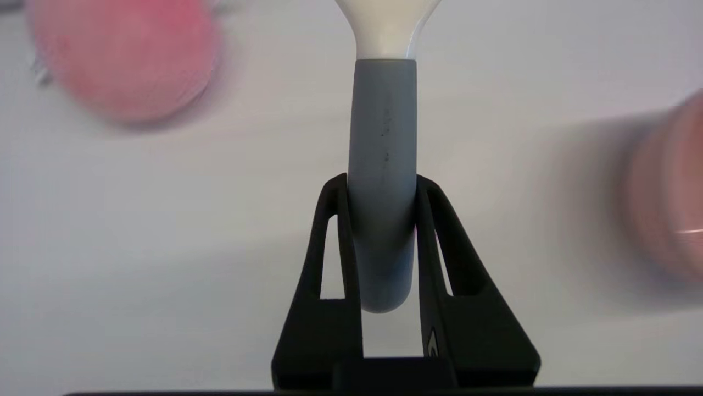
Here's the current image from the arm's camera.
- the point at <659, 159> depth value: 21.5 centimetres
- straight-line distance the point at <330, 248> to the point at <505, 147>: 15.7 centimetres
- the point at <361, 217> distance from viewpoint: 11.9 centimetres
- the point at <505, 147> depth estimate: 27.6 centimetres
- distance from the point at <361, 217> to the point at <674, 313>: 29.0 centimetres
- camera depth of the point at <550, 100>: 27.9 centimetres
